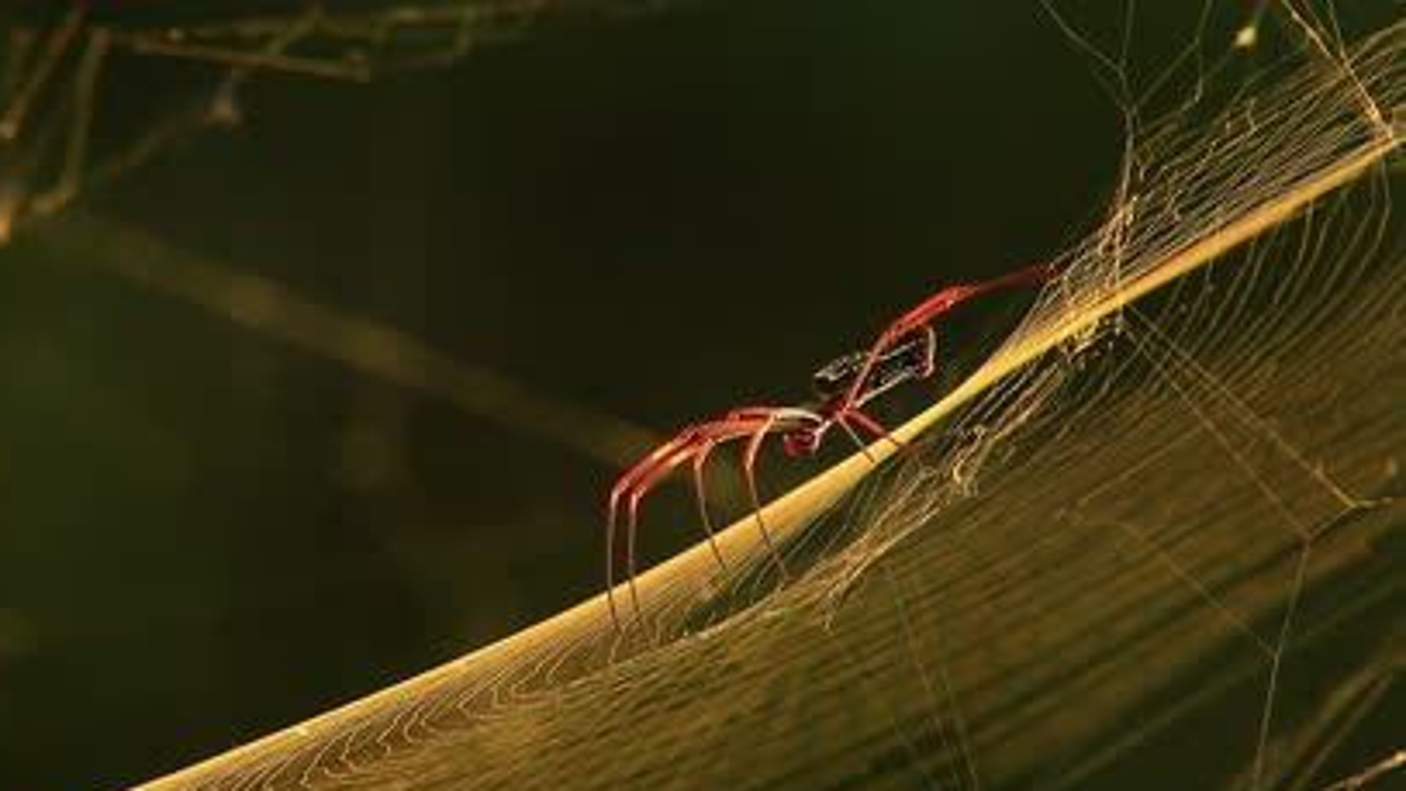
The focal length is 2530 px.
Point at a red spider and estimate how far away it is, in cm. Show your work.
Position in the image: (796, 419)
Edge pixels: (606, 544), (1045, 264)
Apparent size = sqrt((1045 - 606)^2 + (544 - 264)^2) = 521 px
Real size ≈ 8.0 cm
Distance from the camera = focal length * real size / apparent size = 2530 * 8.0 / 521 = 38.8 cm
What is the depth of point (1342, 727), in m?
0.328
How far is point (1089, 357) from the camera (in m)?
0.352
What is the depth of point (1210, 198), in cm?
35.6
